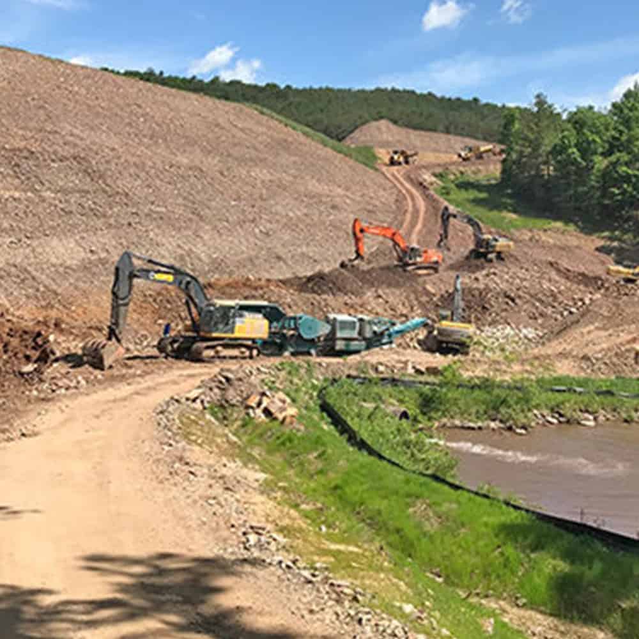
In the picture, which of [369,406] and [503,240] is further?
[503,240]

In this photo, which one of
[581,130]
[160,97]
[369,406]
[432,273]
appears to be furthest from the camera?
[581,130]

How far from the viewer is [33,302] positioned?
103 feet

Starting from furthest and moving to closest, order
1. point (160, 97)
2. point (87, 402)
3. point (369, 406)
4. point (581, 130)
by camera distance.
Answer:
point (581, 130)
point (160, 97)
point (369, 406)
point (87, 402)

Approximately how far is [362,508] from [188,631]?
723cm

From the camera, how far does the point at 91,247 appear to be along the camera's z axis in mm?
36219

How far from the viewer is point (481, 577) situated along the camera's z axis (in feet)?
42.3

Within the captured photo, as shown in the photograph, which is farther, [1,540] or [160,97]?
[160,97]

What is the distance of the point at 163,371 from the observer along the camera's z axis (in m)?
25.0

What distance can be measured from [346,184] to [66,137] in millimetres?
24710

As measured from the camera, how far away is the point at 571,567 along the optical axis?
40.8ft

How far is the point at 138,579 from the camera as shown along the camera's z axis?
9641 millimetres

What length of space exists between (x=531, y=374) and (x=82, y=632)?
2716 centimetres

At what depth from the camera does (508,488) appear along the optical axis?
20.8 m

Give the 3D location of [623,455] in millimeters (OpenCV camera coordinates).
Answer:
(9911, 4429, 24406)

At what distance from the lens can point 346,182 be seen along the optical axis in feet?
202

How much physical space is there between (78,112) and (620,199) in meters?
46.5

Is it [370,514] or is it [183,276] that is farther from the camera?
[183,276]

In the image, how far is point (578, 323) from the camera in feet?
135

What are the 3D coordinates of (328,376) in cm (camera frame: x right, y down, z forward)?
(35, 213, 2819)

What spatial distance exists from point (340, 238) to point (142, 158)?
540 inches

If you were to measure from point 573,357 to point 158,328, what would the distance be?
18984 mm

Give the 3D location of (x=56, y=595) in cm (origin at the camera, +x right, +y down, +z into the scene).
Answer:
(-317, 333, 901)
